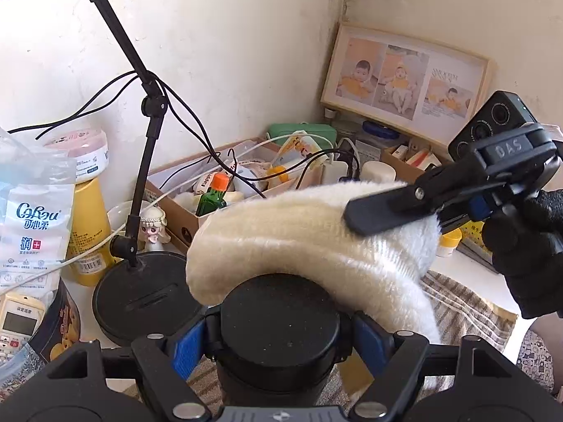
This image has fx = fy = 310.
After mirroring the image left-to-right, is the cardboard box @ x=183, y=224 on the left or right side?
Right.
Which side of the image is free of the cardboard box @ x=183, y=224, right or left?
Right.
